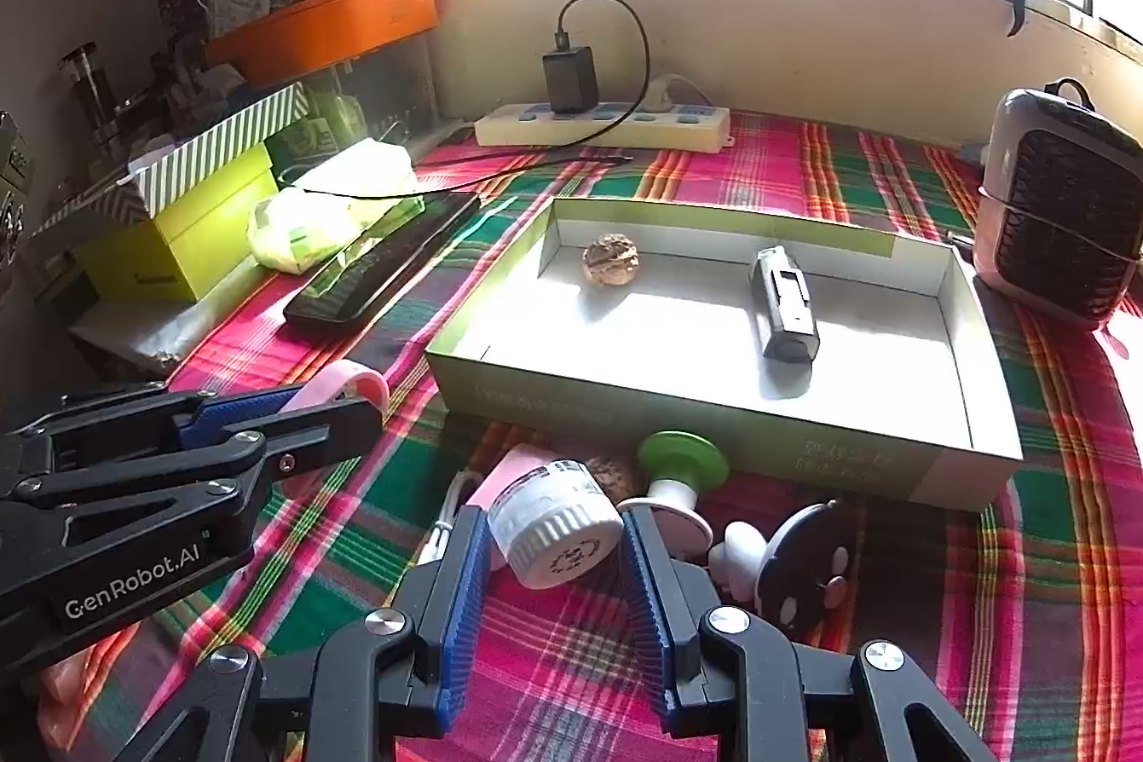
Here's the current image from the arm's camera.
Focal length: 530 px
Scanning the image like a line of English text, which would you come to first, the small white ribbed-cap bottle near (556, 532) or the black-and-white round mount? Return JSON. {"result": "the small white ribbed-cap bottle"}
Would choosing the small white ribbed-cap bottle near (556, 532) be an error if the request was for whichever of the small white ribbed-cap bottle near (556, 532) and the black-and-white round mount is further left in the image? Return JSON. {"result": "no"}
